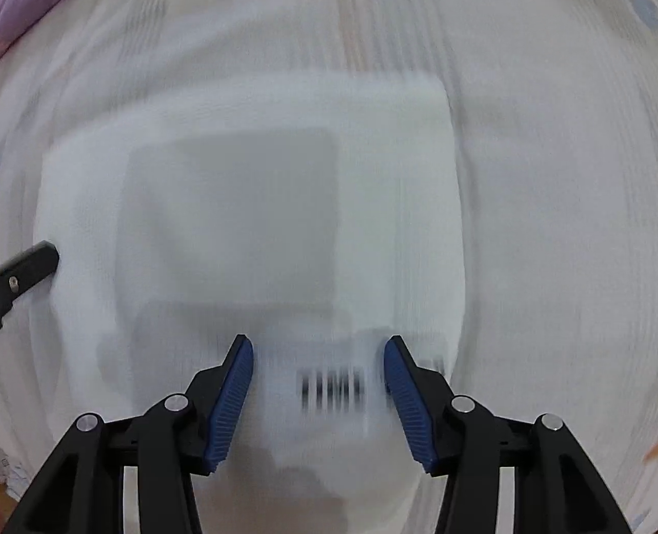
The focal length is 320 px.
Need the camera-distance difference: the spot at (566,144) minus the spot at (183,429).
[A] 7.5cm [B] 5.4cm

[A] 7.5cm

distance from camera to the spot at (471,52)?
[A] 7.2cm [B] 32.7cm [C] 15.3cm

[C] 15.3cm

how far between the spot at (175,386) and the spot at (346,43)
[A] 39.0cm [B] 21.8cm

[B] 21.8cm

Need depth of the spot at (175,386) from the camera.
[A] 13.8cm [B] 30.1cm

[A] 13.8cm

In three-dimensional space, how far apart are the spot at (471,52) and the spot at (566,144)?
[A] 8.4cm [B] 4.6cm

[A] 8.4cm

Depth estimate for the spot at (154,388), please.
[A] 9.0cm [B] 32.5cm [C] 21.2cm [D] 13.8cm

[D] 13.8cm

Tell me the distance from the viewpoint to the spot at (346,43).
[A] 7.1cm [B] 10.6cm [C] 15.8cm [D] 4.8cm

[C] 15.8cm

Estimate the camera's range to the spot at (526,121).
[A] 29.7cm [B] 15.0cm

[B] 15.0cm

